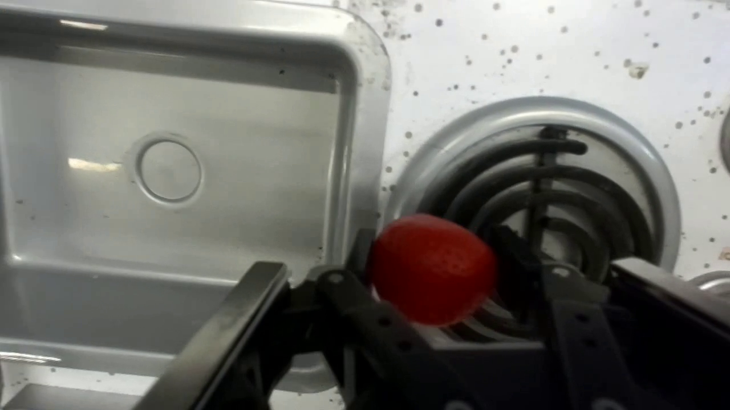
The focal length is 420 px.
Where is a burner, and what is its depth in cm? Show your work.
Pixel: (543, 164)
Edges: (428, 144), (678, 218)
Apparent size = sqrt((678 - 428)^2 + (218 - 144)^2) = 261 px
Actual size: about 11.8 cm
Distance = focal length * actual size / apparent size = 420 * 11.8 / 261 = 19.0 cm
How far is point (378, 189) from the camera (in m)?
0.19
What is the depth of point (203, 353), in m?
0.09
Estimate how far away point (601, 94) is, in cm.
18.6
